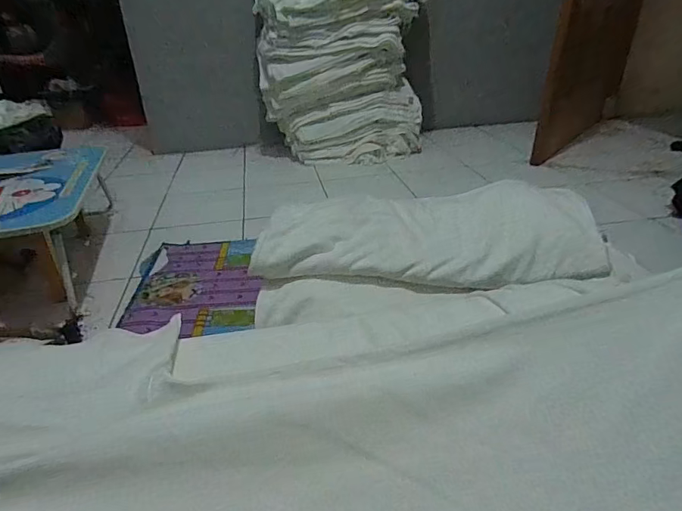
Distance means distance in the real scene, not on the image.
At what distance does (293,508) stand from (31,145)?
208.7 centimetres

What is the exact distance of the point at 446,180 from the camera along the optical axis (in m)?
2.336

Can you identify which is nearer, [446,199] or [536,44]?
[446,199]

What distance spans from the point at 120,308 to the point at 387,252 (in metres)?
0.736

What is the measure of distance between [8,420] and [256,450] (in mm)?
160

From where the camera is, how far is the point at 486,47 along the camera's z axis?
6.626 ft

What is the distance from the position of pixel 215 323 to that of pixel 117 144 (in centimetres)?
187.0

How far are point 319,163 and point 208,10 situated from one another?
0.904 meters

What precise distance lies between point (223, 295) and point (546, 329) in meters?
0.934

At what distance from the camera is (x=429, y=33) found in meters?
2.113

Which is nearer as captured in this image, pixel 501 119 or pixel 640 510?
pixel 640 510

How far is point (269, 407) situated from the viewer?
0.307 metres

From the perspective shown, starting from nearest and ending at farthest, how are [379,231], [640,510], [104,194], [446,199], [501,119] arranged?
[640,510]
[379,231]
[446,199]
[104,194]
[501,119]

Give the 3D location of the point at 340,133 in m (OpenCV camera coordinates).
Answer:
(-0.007, -0.550, 2.028)

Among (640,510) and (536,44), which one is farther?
(536,44)

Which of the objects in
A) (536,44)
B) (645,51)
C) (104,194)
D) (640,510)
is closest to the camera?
(640,510)

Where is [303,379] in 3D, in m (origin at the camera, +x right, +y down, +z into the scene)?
(-0.028, 0.089, 0.321)

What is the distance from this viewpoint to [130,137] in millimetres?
2517

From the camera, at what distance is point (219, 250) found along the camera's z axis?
4.414 ft

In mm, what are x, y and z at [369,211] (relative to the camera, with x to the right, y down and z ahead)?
(52, -83, 846)

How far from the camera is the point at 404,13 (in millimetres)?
1799

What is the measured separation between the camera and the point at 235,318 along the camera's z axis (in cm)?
100.9

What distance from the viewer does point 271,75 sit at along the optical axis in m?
1.866
